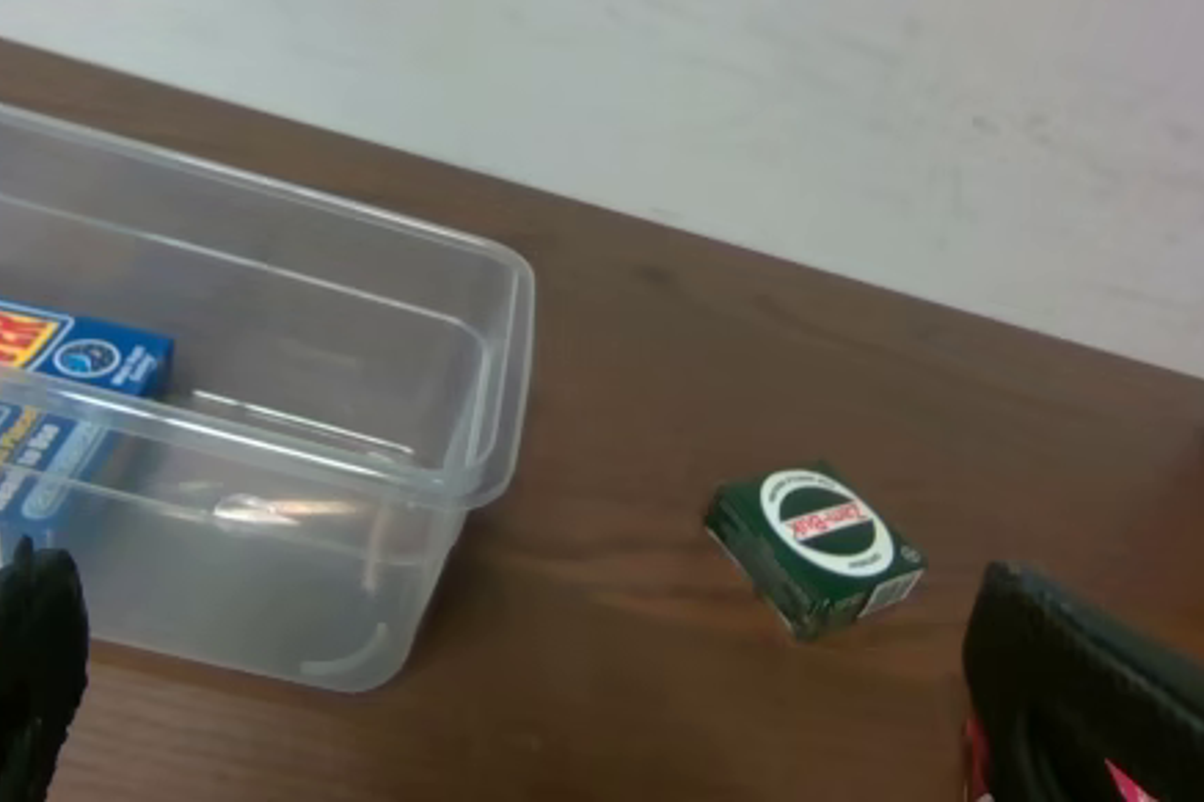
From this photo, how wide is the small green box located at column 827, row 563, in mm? 65
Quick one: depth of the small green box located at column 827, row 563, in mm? 338
